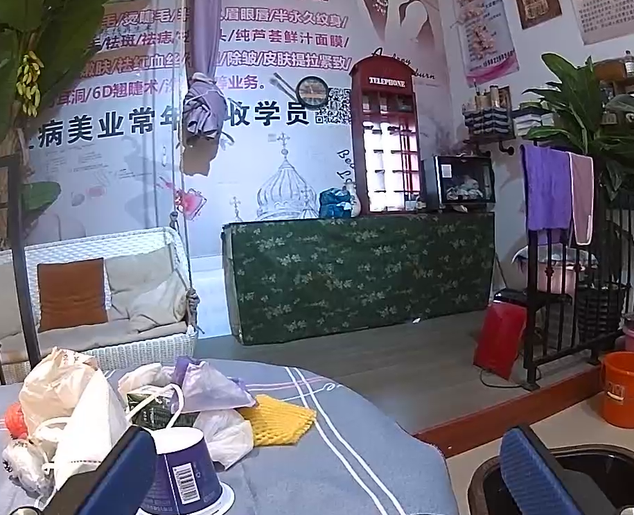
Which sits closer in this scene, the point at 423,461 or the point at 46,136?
the point at 423,461

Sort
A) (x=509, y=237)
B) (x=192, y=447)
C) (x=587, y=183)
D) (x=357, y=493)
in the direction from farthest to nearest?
(x=509, y=237), (x=587, y=183), (x=357, y=493), (x=192, y=447)

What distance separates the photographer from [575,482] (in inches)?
2.99

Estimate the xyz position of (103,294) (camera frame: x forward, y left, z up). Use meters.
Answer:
(1.846, 1.011, -0.152)

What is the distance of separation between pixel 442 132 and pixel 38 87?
9.619 ft

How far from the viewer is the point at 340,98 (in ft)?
9.91

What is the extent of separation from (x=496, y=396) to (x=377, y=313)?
122.7 centimetres

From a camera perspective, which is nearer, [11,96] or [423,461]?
[423,461]

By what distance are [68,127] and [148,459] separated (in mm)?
2973

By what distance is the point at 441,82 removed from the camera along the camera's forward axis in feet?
10.81

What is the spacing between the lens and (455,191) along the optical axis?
117.70 inches

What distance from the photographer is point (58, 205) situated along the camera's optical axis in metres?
2.43

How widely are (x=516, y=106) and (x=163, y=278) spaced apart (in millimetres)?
2523

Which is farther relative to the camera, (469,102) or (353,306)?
(469,102)

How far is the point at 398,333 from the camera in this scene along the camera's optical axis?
2.51 meters

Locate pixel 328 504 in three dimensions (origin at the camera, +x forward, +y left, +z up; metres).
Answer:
(0.292, -0.008, -0.190)

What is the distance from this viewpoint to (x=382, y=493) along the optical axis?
0.30 m

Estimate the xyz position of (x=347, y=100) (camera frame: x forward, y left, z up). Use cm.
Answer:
(303.8, -21.7, 117.1)

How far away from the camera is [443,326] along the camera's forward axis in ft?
8.51

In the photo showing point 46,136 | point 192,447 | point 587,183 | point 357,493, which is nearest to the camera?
point 192,447

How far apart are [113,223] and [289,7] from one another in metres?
2.01

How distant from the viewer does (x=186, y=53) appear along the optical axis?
104.06 inches

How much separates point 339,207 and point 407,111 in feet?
3.22
